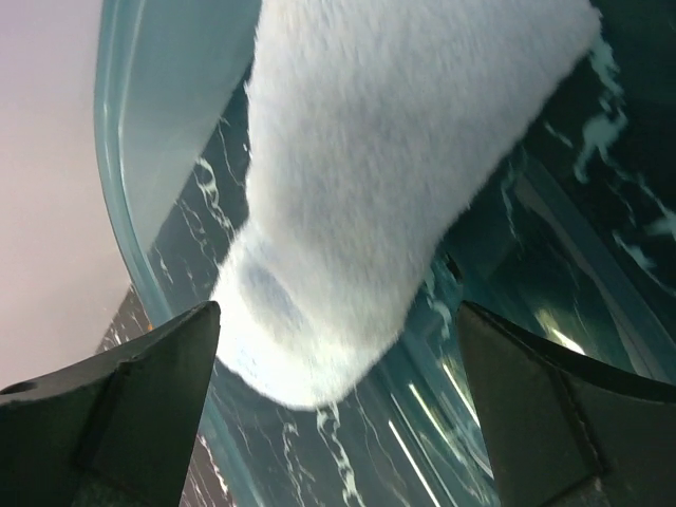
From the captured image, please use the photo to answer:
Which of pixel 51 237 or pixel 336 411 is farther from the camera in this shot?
pixel 51 237

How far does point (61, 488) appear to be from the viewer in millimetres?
68

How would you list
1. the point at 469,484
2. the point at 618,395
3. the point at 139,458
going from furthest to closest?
1. the point at 469,484
2. the point at 139,458
3. the point at 618,395

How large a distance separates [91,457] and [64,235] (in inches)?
11.37

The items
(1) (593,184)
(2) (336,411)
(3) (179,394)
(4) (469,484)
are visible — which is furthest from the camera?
(2) (336,411)

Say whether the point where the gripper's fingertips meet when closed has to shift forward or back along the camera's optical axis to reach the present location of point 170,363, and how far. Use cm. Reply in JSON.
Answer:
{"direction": "back", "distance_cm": 4.3}

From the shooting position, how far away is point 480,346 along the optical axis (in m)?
0.126

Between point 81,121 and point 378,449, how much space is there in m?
0.244

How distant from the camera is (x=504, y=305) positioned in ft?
0.540

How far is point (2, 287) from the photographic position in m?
0.327

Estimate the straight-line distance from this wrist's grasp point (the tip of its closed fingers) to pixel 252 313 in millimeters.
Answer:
35

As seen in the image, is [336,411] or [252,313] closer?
[252,313]

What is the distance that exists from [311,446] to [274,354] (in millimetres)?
160

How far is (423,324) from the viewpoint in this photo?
0.641 feet

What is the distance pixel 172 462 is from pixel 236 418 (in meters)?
0.278

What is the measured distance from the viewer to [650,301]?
13.0 centimetres

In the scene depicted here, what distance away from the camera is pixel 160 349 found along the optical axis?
0.329 feet

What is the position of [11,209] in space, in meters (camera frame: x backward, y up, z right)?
(-0.248, 0.029, -0.201)

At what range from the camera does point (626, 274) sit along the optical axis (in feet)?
0.436

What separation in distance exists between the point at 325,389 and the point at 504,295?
0.268ft

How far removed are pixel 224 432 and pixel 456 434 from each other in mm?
268

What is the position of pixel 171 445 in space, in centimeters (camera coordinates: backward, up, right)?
(-10.7, -4.9, -4.4)

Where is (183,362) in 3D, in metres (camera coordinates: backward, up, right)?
(-0.114, -0.029, -0.044)

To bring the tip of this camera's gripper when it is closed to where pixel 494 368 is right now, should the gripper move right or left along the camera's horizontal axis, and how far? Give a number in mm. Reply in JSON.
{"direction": "right", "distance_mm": 44}

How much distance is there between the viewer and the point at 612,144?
0.415 feet

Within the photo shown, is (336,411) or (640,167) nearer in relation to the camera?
(640,167)

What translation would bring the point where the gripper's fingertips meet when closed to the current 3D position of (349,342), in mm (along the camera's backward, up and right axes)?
(0, -11, 4)
